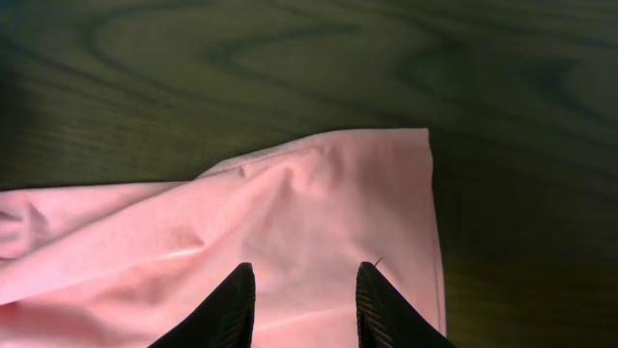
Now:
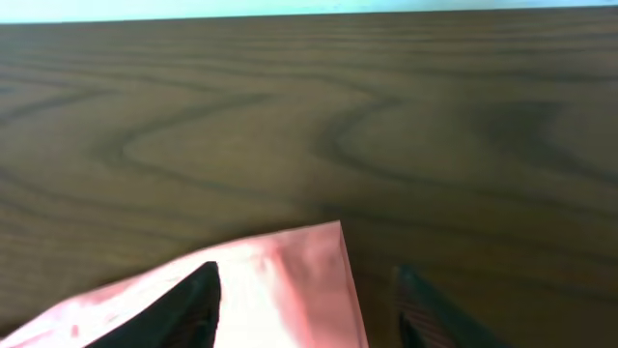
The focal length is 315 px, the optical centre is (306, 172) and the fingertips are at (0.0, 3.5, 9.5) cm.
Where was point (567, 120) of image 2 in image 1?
[577, 73]
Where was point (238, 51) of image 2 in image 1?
out of view
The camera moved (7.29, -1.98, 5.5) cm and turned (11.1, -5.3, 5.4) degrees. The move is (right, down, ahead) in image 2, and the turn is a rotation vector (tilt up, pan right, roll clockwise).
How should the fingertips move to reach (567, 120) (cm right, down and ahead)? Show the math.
Match in image 1: (577, 73)
Lens distortion: small
Without the rotation = (577, 73) rotated by (-11.1, 5.3, -5.4) degrees = (608, 104)
Shift in x = 608 − 567 = 41 px
Pixels from centre = 608 − 306 = 302 px
Depth = (focal length × move right − pixels from centre × move ahead) / shift = (315 × 7.29 − 302 × 5.5) / 41 = (2296.35 − 1661) / 41 = 635.35 / 41 = 15.5 cm
Right of the camera ≈ 13.0 cm
Down from the camera ≈ -2.6 cm
Offset = (right, down, depth) − fingertips = (13.0, -2.6, 15.5) − (0.0, 3.5, 9.5) = (13.0, -6.1, 6.0) cm
Between the fingers? no
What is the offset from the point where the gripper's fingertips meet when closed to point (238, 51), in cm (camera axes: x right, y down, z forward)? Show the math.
Match in image 1: out of view, so can't triangulate
Estimated depth ≈ 20.5 cm
Right of the camera = (x − centre x) × depth / focal length = (238 − 306) × 20.5 / 315 = -4.4 cm
Down from the camera = (y − centre y) × depth / focal length = (51 − 172) × 20.5 / 315 = -7.9 cm
Offset = (right, down, depth) − fingertips = (-4.4, -7.9, 20.5) − (0.0, 3.5, 9.5) = (-4.4, -11.4, 11.0) cm
Between the fingers? no
